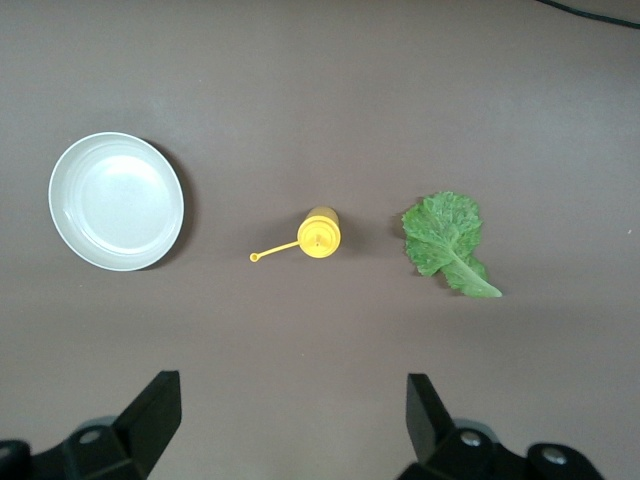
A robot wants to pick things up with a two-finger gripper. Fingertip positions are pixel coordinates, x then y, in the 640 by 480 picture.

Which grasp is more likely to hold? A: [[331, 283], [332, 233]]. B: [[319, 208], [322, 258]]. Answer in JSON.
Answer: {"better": "B", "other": "finger_hits_object"}

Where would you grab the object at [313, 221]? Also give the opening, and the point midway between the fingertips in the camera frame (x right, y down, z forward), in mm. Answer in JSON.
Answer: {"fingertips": [[291, 225], [347, 243]], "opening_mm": 68, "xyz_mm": [-3, -9, 449]}

